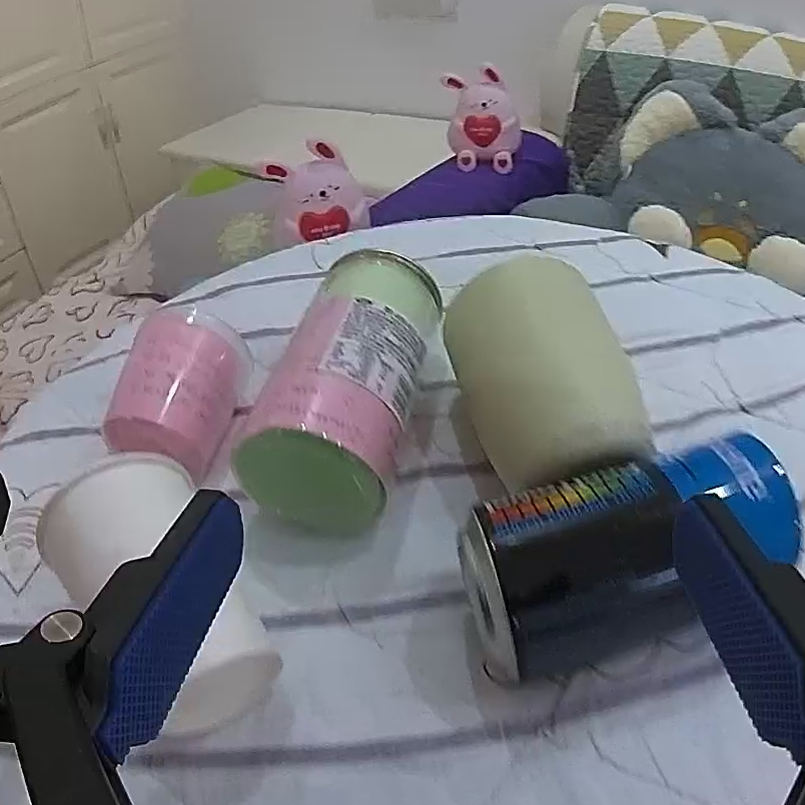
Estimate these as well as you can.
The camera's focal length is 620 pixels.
is the can near x=317, y=448 over 2.9 centimetres wide
Answer yes or no.
Answer:
Yes.
Report the depth value at the can near x=317, y=448.
Answer:
22.2 centimetres.
